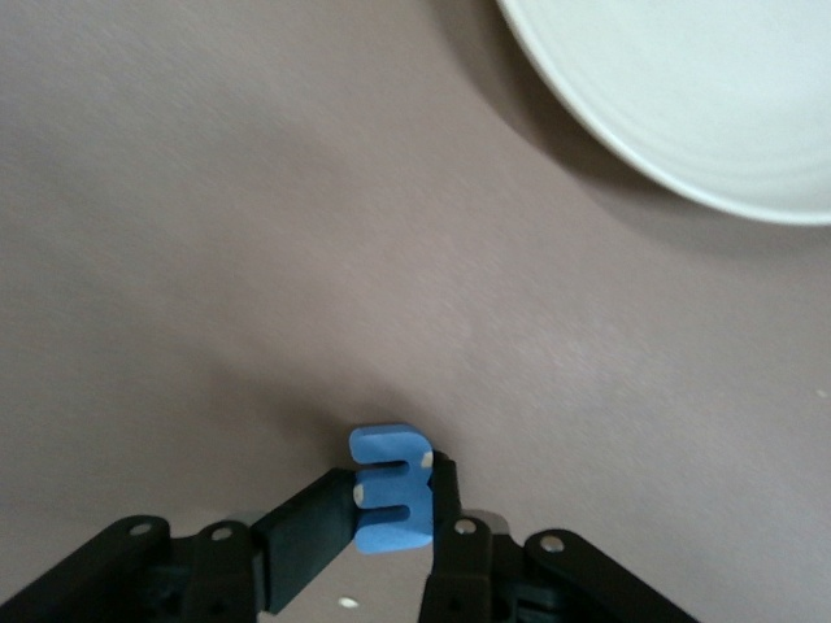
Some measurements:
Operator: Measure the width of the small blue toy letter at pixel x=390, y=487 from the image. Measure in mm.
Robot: around 22 mm
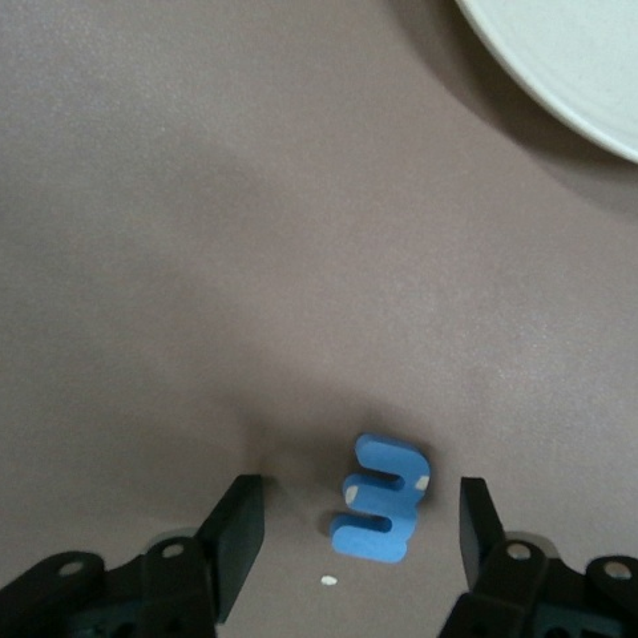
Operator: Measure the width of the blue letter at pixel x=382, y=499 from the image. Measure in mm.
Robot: around 24 mm
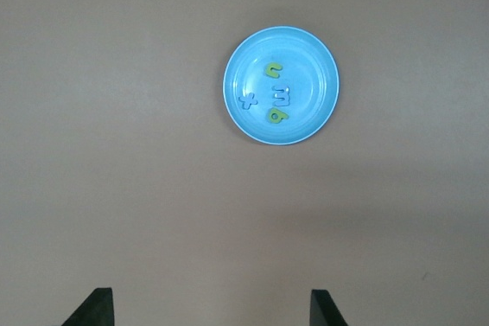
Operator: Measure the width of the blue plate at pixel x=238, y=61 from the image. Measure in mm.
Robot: around 200 mm
